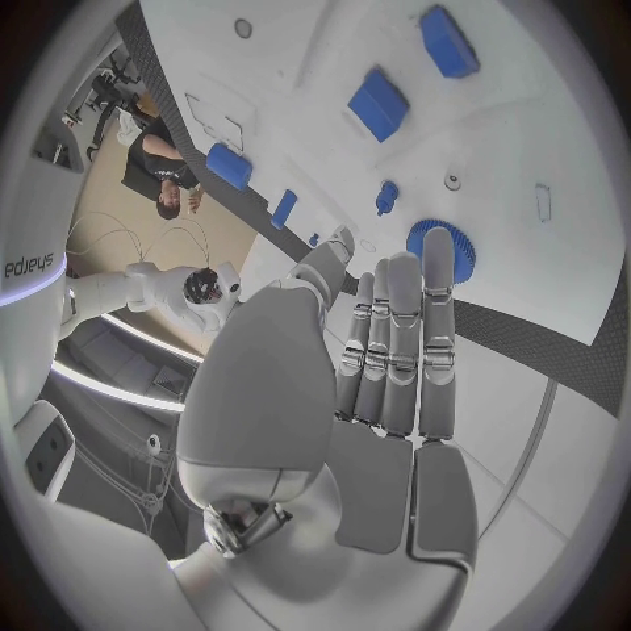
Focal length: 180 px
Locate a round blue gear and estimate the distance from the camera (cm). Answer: (463,255), 10.2 centimeters
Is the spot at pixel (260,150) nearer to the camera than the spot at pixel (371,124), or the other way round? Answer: the spot at pixel (371,124)
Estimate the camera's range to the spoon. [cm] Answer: can't see any spoon
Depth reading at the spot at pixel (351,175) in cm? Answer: 12.6 centimeters
